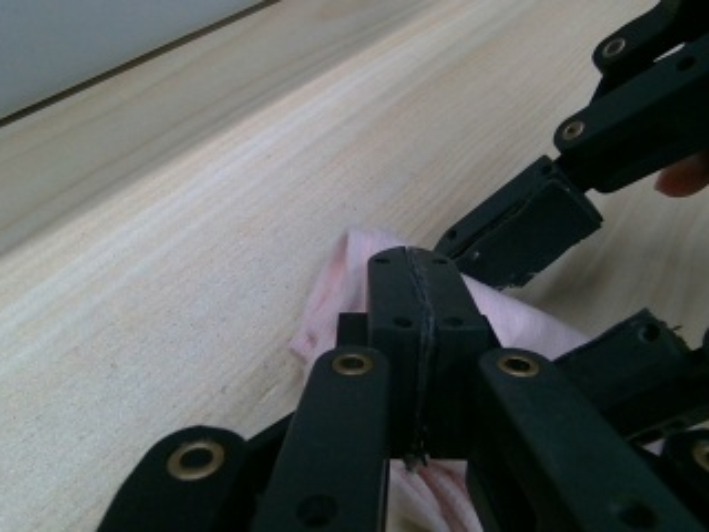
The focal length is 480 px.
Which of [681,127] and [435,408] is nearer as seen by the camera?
[435,408]

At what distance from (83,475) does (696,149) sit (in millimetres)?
148

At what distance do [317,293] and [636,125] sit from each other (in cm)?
8.4

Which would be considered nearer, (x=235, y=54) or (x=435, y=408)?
(x=435, y=408)

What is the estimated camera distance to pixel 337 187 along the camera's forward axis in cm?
15.3

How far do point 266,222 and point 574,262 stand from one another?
0.097 m

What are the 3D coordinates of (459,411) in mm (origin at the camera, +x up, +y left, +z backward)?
(-21, -15, -68)

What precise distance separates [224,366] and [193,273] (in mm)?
28

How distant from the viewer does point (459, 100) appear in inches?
7.29

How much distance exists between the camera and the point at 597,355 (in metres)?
0.078

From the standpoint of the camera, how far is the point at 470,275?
0.116m

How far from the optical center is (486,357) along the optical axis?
61 mm

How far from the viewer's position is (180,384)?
4.51 inches

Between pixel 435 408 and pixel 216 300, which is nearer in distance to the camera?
pixel 435 408

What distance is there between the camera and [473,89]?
190mm

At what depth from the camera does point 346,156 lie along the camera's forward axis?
16.1 cm

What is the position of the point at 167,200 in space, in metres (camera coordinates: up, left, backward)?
(0.019, 0.054, -0.141)

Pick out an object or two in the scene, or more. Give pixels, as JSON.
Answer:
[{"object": "cloth", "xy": [335, 293]}]
